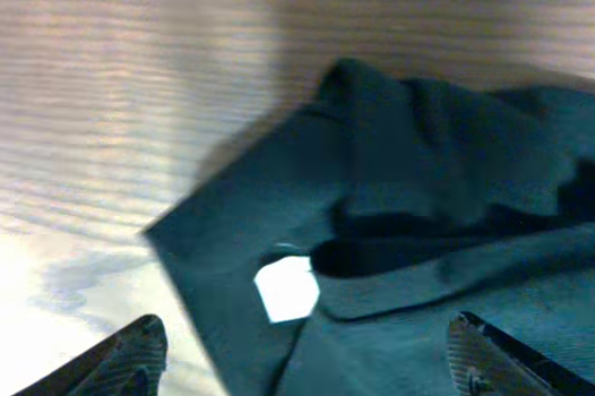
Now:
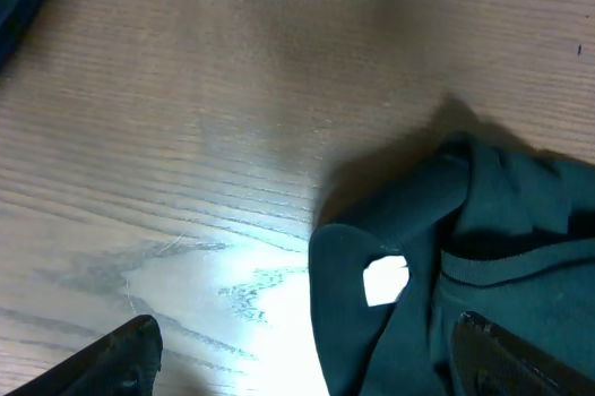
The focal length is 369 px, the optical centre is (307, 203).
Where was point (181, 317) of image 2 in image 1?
hidden
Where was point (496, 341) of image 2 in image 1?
on the gripper
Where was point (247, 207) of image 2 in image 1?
hidden
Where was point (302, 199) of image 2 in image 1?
hidden
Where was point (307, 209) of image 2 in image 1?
hidden
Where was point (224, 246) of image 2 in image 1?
hidden
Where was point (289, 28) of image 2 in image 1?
out of view
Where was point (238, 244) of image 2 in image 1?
hidden
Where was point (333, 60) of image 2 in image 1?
out of view
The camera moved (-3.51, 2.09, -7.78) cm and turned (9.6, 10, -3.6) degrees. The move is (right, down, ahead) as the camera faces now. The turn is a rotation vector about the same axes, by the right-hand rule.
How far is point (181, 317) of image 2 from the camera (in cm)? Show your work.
Same point in image 1: hidden, so can't triangulate
Depth ~ 23.8 cm
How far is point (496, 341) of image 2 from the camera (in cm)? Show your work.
Same point in image 1: it moves with the camera, so can't triangulate
Depth ~ 7.6 cm
